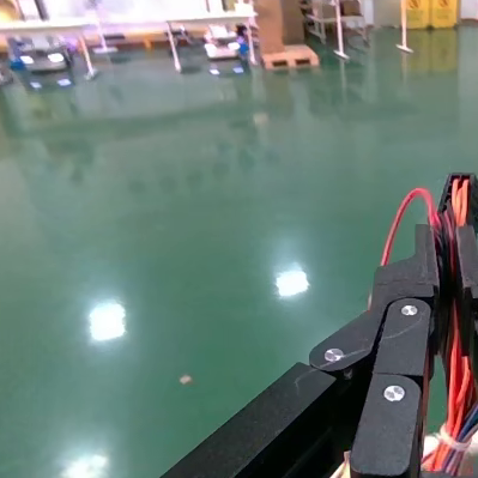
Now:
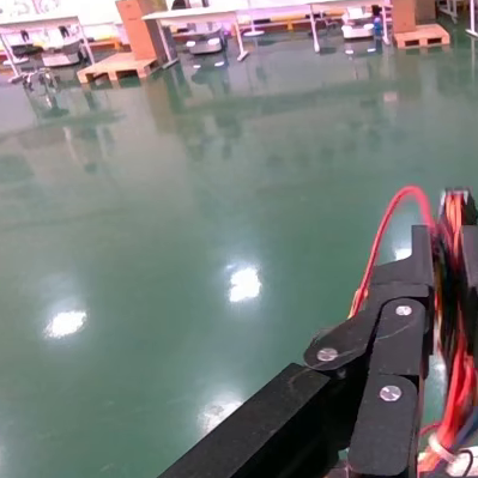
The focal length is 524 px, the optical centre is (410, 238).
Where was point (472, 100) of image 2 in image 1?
[343, 120]
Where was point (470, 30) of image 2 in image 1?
[338, 52]
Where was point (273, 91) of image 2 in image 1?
[130, 113]
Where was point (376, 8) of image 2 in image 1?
[241, 28]
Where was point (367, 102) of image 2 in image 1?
[236, 123]
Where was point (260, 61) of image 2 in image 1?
[115, 80]
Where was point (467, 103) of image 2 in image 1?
[338, 124]
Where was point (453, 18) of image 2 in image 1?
[322, 40]
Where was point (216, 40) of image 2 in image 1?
[58, 56]
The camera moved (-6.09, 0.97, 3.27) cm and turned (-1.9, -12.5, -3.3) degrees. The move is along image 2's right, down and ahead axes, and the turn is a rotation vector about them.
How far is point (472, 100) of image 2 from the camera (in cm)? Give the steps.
Match in image 1: (343, 120)
Lens distortion: small
Corrected for the turn = (343, 120) rotated by (1.9, 12.5, 3.3) degrees = (465, 101)
Shift in x = 465 − 472 = -7 px, too small to triangulate
Depth by eye ≈ 471.6 cm
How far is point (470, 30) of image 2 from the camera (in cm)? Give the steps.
Match in image 1: (338, 52)
Lens distortion: small
Corrected for the turn = (338, 52) rotated by (1.9, 12.5, 3.3) degrees = (464, 32)
Shift in x = 464 − 470 = -6 px, too small to triangulate
Depth by eye ≈ 775.2 cm
